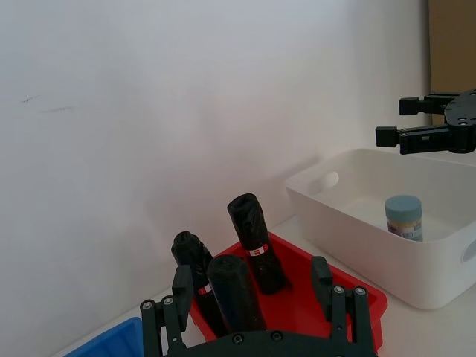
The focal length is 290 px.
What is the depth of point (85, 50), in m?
0.414
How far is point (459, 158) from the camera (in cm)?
67.9
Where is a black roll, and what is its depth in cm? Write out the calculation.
Pixel: (245, 211)
Edge pixels: (244, 249), (269, 239)
Span in the image = sqrt((269 - 244)**2 + (249 - 239)**2) = 27 px
Physical span ~ 3.8 cm
Depth = focal length * physical span / span in the image = 290 * 3.8 / 27 = 40.8 cm
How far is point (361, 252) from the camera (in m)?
0.412
